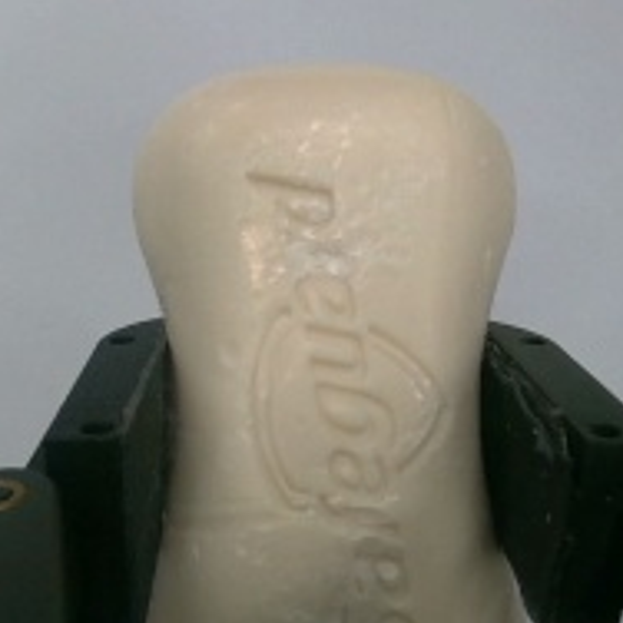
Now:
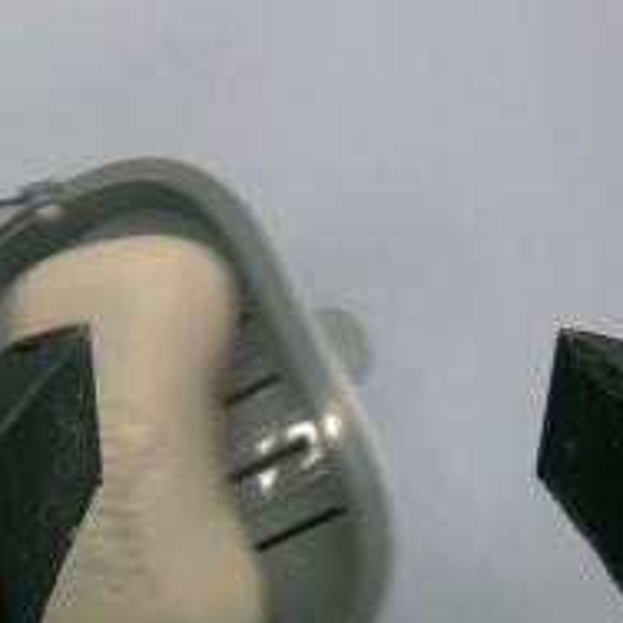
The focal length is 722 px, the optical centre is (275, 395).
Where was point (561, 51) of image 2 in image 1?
out of view
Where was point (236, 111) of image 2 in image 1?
out of view
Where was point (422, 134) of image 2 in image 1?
out of view
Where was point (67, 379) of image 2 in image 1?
on the gripper
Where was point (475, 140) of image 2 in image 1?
out of view
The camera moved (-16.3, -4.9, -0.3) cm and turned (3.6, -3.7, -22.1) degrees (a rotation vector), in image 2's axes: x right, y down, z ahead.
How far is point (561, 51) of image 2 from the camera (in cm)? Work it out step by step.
Match in image 1: out of view, so can't triangulate
Estimated depth ≈ 24.2 cm
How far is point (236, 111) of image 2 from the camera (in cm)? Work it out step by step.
Match in image 1: out of view, so can't triangulate
Estimated depth ≈ 22.9 cm
